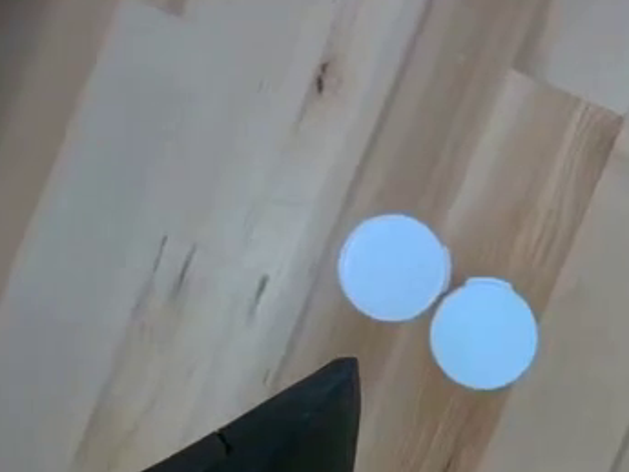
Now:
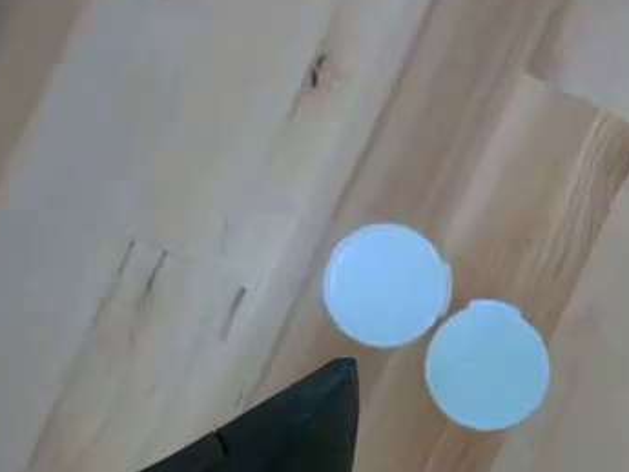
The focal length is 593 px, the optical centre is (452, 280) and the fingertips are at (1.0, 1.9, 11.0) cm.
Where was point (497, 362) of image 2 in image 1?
[492, 330]
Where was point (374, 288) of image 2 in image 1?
[383, 273]
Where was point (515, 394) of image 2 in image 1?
[509, 359]
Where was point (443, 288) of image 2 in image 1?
[444, 269]
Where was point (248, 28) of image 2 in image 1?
[257, 41]
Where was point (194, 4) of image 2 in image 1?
[207, 24]
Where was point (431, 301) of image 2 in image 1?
[432, 281]
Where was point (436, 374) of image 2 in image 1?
[440, 344]
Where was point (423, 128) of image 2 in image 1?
[421, 124]
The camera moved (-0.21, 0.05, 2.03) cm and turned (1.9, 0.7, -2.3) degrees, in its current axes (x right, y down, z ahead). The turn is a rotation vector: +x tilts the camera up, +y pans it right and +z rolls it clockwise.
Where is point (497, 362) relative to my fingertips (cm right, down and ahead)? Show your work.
Match in image 1: (492, 330)
Lens distortion: small
Without the rotation = (492, 330) rotated by (-1.9, -0.7, 2.3) degrees = (482, 351)
Shift in x = 482 − 497 = -15 px
Pixels from centre = 482 − 452 = 30 px
Depth = (focal length × move right − pixels from centre × move ahead) / shift = (593 × (-0.21) − 30 × 2.03) / (-15) = (-124.53 − 60.9) / (-15) = -185.43 / (-15) = 12.4 cm
Right of the camera = (x − centre x) × depth / focal length = (497 − 452) × 12.4 / 593 = 0.9 cm
Down from the camera = (y − centre y) × depth / focal length = (362 − 280) × 12.4 / 593 = 1.7 cm
Offset = (right, down, depth) − fingertips = (0.9, 1.7, 12.4) − (1.0, 1.9, 11.0) = (-0.1, -0.2, 1.4) cm
Would closing now pinch that exact spot? maybe
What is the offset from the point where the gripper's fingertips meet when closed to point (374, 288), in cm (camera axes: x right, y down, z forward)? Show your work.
Match in image 1: (383, 273)
Lens distortion: small
Without the rotation = (383, 273) rotated by (-1.9, -0.7, 2.3) degrees = (376, 290)
Shift in x = 376 − 374 = 2 px, too small to triangulate
Depth by eye ≈ 12.5 cm
Right of the camera = (x − centre x) × depth / focal length = (374 − 452) × 12.5 / 593 = -1.6 cm
Down from the camera = (y − centre y) × depth / focal length = (288 − 280) × 12.5 / 593 = 0.2 cm
Offset = (right, down, depth) − fingertips = (-1.6, 0.2, 12.5) − (1.0, 1.9, 11.0) = (-2.6, -1.7, 1.5) cm
Would closing now pinch that exact spot? no
